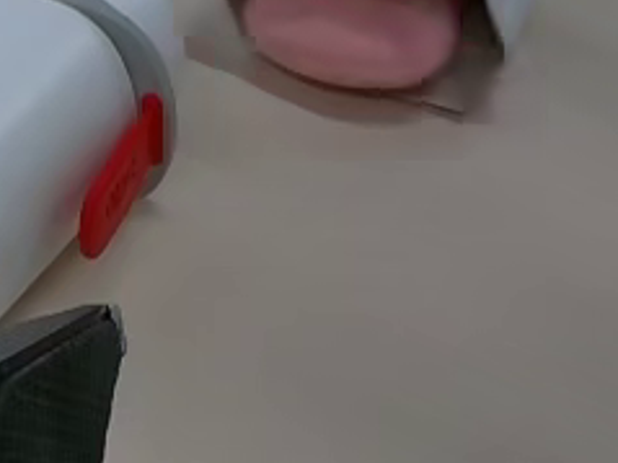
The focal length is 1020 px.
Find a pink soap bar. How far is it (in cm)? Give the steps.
Position in the image: (332, 32)
Edge pixels: (244, 23), (455, 45)
Size in the image = sqrt((455 - 244)**2 + (45 - 23)**2) = 212 px
Physical size ~ 4.8 cm
Depth = focal length * physical size / size in the image = 1020 * 4.8 / 212 = 23.1 cm
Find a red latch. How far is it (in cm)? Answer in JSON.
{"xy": [135, 153], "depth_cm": 17.7}
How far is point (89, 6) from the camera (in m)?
0.176
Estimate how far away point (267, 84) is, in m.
0.226
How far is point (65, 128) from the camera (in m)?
0.165
